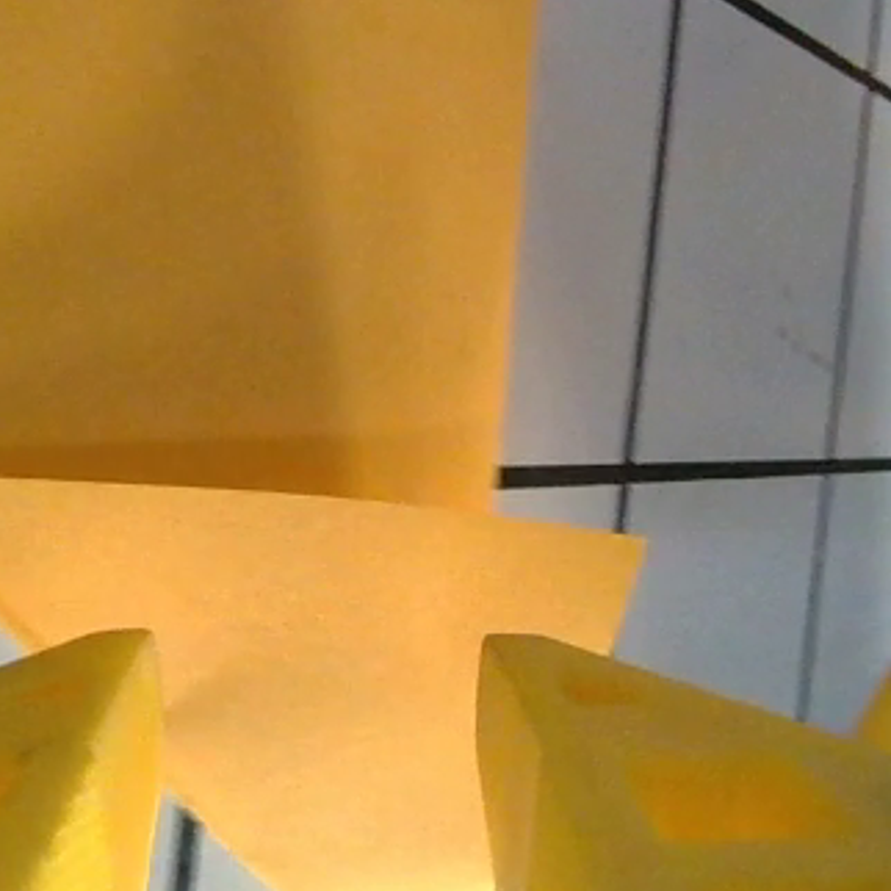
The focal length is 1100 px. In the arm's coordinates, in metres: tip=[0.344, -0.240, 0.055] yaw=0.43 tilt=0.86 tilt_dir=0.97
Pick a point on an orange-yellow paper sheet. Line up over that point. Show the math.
Orange-yellow paper sheet: pixel (319, 623)
Going straight down, the gripper lands at: (45, 569)
Gap right in the image: about 0.038 m
Gap up in the image: about -0.014 m
Image right, in the arm's axes = (cos(yaw), sin(yaw)) = (cos(0.43), sin(0.43)) = (0.909, 0.417)
Image up, in the arm's axes = (-sin(yaw), cos(yaw)) = (-0.417, 0.909)
Move = gap right * image right + gap up * image up = 0.038 * (0.909, 0.417) + (-0.014) * (-0.417, 0.909) = (0.040, 0.003) m
New position = tip + move = (0.344, -0.240) + (0.040, 0.003) = (0.384, -0.237) m
Length of the move = sqrt(0.040^2 + 0.003^2) = 0.040 m
Lined up before moving (within 0.02 m)? 0.040 >= 0.02, so no
